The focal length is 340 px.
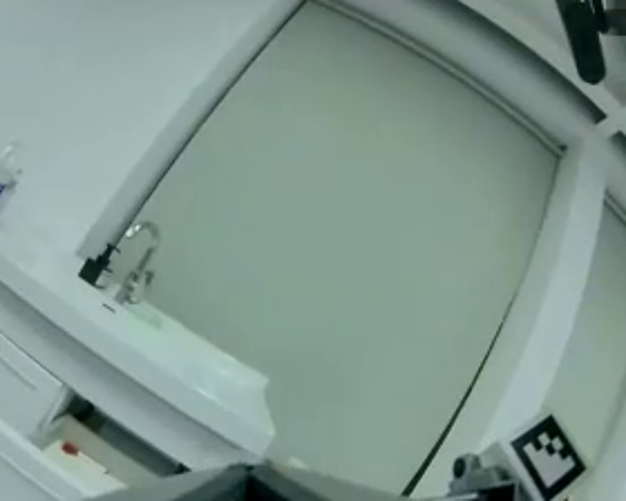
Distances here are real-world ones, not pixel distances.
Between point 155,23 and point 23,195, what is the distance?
91.5cm

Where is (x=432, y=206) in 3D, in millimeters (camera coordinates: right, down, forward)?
(513, -192, 1460)

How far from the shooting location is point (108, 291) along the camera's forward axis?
908 millimetres

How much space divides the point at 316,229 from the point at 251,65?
824mm

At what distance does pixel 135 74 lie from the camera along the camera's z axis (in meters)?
1.17

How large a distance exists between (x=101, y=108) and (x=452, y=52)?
64.56 inches

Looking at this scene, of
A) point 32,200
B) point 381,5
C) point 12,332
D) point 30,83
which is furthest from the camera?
point 381,5

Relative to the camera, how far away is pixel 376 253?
1.36m

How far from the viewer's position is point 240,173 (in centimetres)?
132.8

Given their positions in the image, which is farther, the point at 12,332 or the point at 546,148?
the point at 546,148

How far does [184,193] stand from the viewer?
4.156 ft

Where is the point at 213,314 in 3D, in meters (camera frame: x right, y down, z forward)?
(-0.363, 0.231, 1.183)

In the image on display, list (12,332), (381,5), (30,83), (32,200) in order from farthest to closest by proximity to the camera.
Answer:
(381,5) > (30,83) > (32,200) > (12,332)

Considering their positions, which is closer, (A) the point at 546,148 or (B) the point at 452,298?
(B) the point at 452,298

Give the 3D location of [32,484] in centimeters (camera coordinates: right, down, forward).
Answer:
(-35.7, 29.8, 27.9)

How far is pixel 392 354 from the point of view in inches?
50.50

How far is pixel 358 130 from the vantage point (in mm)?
1476

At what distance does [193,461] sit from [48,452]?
0.28 metres

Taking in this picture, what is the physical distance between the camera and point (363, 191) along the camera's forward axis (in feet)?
4.63

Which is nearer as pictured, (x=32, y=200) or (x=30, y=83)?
(x=32, y=200)

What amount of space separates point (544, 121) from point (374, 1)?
104.7 centimetres

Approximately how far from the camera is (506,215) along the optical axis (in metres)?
1.54

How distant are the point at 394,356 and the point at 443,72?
1.42 metres
